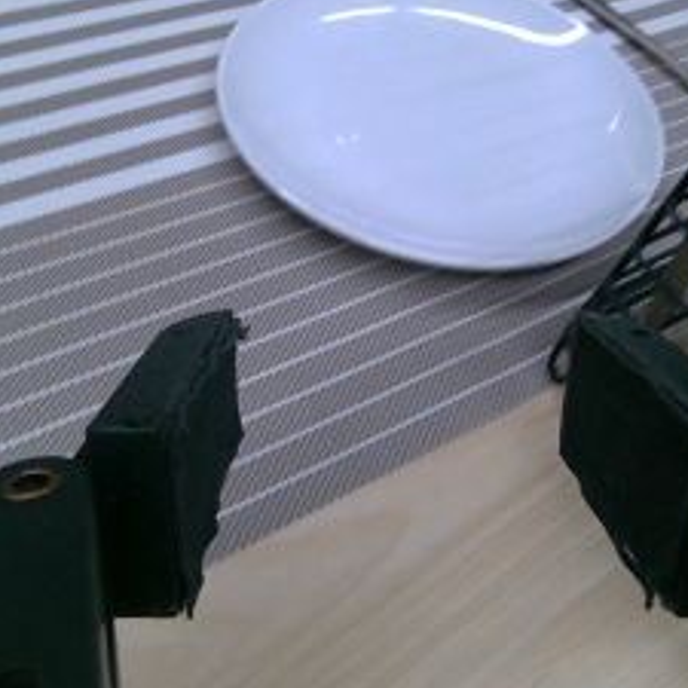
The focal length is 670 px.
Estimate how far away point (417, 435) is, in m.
0.225
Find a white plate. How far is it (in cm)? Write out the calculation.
Location: (441, 108)
Edges: (218, 62), (660, 172)
Size in the image = √((660 − 218)² + (172 − 62)²) = 455 px
Physical size ≈ 19.8 cm
Distance = focal length × physical size ÷ size in the image = 670 × 19.8 ÷ 455 = 29.2 cm
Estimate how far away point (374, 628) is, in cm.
19.1
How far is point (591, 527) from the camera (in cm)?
21.4
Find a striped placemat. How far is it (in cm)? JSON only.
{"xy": [50, 160], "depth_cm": 27.3}
